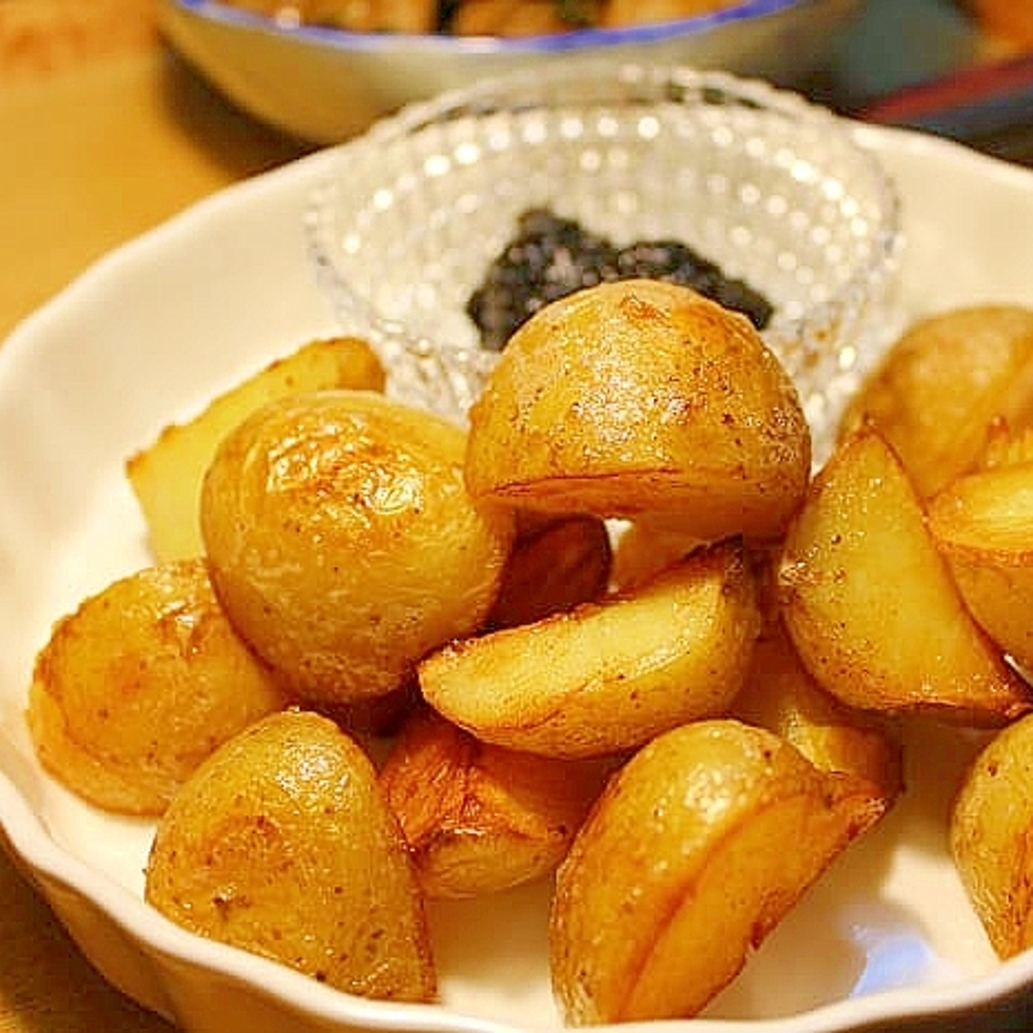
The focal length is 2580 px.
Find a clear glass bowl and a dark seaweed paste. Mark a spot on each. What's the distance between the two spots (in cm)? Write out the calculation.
Clear glass bowl: pixel (617, 191), depth ≈ 39.4 cm
Dark seaweed paste: pixel (584, 264), depth ≈ 35.2 cm
Gap across the image ≈ 1.6 cm
Depth gap = 39.4 − 35.2 = 4.2 cm
Straight-line distance = √(gap across the image² + depth gap²) = √(1.6² + 4.2²) = 4.5 cm
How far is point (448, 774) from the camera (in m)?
0.278
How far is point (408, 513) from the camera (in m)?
0.281
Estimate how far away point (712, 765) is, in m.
0.263
